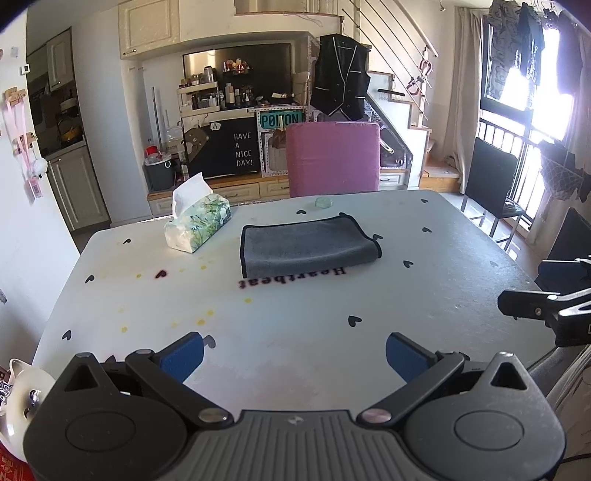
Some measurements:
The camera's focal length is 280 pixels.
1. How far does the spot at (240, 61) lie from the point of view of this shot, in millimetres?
I'd say 1866mm.
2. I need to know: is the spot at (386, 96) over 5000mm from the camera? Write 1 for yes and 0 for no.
0
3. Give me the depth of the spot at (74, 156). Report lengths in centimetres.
The camera is 177.3cm from the spot at (74, 156).
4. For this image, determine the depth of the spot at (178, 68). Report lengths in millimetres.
Roughly 2013mm from the viewpoint.
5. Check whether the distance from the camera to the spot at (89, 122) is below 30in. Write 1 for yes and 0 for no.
0
